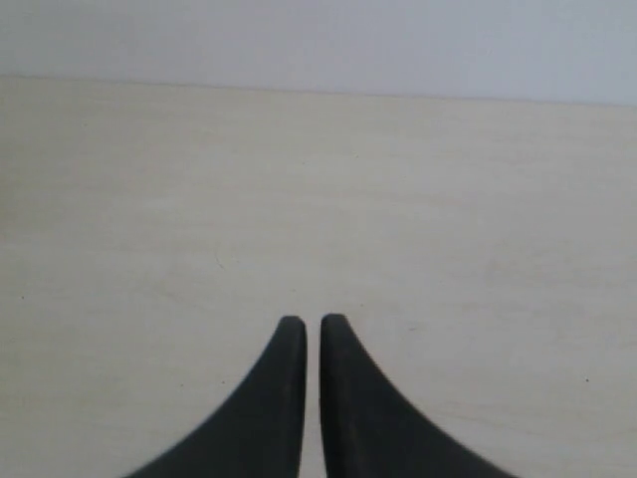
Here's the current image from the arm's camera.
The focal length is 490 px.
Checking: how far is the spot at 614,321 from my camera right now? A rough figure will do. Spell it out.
Thirty-five centimetres
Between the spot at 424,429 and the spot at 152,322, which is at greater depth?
The spot at 152,322
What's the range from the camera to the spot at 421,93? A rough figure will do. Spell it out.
Sixty-five centimetres
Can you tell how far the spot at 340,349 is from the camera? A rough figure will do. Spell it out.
Ten centimetres
